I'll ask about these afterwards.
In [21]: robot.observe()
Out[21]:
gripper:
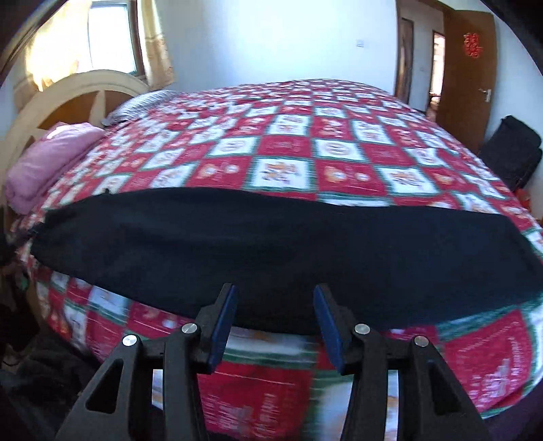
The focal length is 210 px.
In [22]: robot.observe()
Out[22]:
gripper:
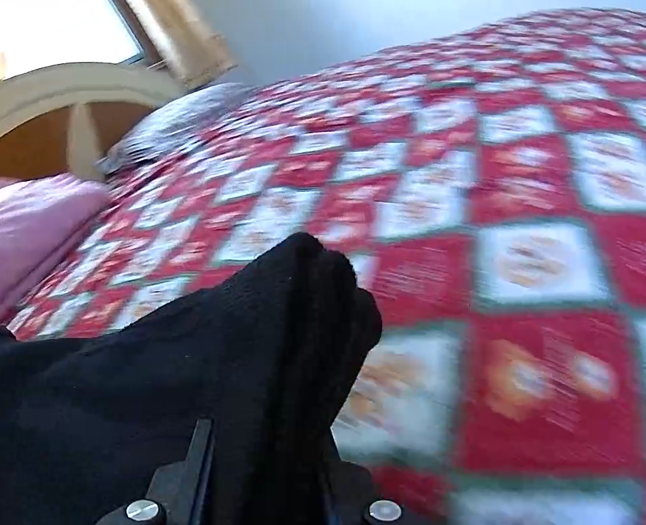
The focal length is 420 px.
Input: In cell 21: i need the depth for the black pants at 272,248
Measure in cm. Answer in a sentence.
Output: It's 18.7 cm away.
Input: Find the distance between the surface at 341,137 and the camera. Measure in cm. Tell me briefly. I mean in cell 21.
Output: 38.2 cm or so.
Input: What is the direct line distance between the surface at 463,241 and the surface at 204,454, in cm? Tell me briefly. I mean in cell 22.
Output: Approximately 26.0 cm.
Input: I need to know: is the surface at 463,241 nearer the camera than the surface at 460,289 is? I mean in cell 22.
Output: no
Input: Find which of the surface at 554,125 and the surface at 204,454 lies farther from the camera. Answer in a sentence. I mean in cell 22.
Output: The surface at 554,125, it's more distant.
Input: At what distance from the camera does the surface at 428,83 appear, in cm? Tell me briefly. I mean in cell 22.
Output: Looks like 69.4 cm.
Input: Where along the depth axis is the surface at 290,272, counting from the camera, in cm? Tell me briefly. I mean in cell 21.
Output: 16.9 cm, roughly.
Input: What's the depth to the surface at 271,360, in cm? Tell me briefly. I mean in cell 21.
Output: 12.9 cm, roughly.
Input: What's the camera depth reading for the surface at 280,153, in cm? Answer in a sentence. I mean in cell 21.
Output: Its depth is about 32.9 cm.
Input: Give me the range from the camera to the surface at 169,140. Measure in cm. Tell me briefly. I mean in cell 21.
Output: 47.0 cm or so.
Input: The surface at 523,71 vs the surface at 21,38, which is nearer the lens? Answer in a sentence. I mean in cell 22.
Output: It looks like the surface at 523,71 is nearer.
